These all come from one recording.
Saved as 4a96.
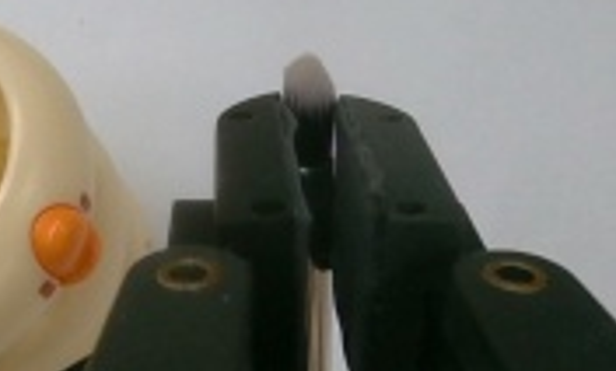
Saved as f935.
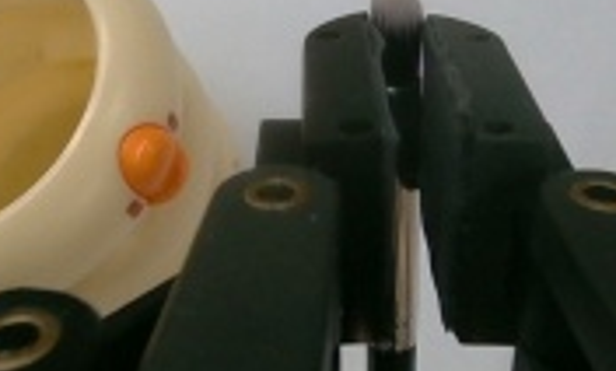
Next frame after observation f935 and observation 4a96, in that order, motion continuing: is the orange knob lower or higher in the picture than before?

Lower

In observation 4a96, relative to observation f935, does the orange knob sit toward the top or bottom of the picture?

Bottom

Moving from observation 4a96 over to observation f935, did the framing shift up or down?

Down

